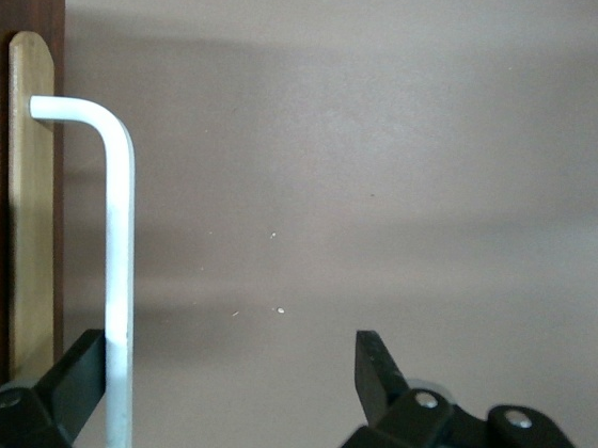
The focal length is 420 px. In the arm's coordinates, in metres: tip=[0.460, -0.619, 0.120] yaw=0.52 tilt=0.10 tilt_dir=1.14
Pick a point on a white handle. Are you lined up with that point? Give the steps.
White handle: at (46, 107)
Spot straight below the gripper: (230, 279)
Error right in the image ≈ -0.061 m
Error up in the image ≈ 0.095 m
Image right, in the arm's axes = (cos(yaw), sin(yaw)) = (cos(0.52), sin(0.52)) = (0.868, 0.497)
Image up, in the arm's axes = (-sin(yaw), cos(yaw)) = (-0.497, 0.868)
Move = error right · image right + error up · image up = -0.061 · (0.868, 0.497) + 0.095 · (-0.497, 0.868) = (-0.100, 0.052) m
Goal = tip + move = (0.460, -0.619) + (-0.100, 0.052) = (0.360, -0.567) m
Length of the move = √((-0.100)² + 0.052²) = 0.113 m
Lined up (within 0.02 m)? 0.113 ≥ 0.02, so no
